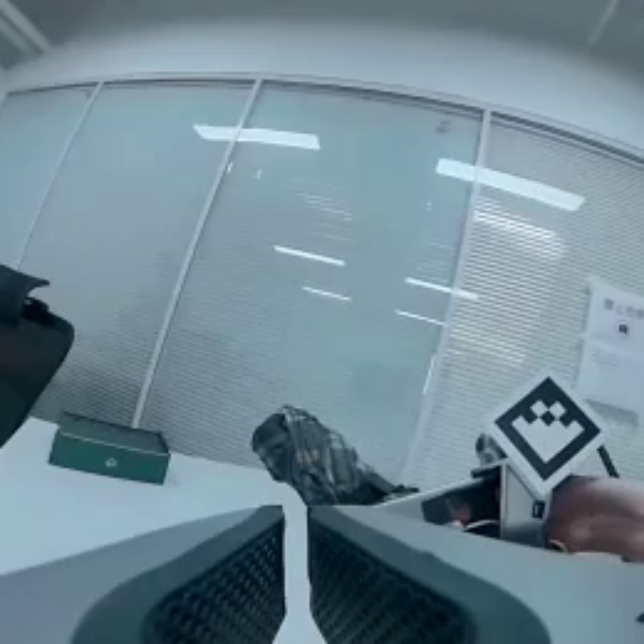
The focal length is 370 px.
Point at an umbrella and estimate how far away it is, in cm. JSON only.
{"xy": [315, 452], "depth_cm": 30.0}
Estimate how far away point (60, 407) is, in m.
1.555
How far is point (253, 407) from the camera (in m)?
1.388
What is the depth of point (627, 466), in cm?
106.6
